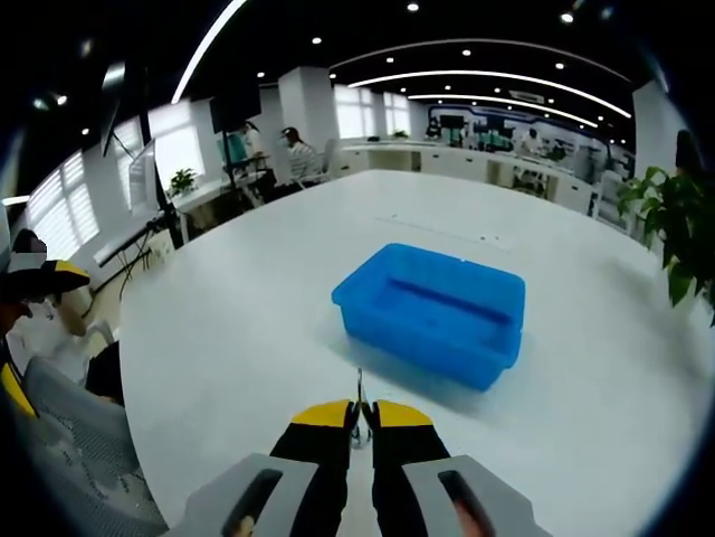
[INFO] the point at (x=344, y=433) observed depth: 7.1 cm.
[INFO] relative depth the point at (x=478, y=328) wrt the container @ (x=415, y=336): 4.3 cm.
[INFO] lens-to-point at (x=513, y=175) distance: 305.4 cm.
[INFO] the point at (x=541, y=313) distance from viewpoint: 23.1 cm.
